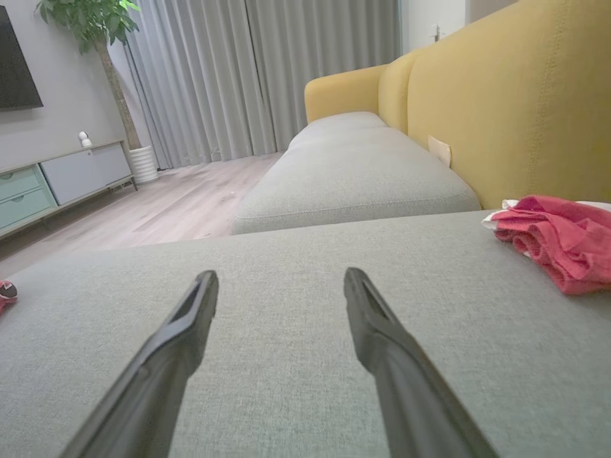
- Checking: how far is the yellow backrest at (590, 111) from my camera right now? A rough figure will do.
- It's about 51 centimetres away.
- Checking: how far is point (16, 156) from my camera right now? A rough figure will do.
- It's about 224 centimetres away.
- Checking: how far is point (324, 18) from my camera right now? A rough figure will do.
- It's about 341 centimetres away.
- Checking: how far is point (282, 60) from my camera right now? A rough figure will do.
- It's about 358 centimetres away.
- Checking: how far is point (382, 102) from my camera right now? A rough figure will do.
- It's about 239 centimetres away.
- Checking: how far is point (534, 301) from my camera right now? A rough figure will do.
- It's about 27 centimetres away.
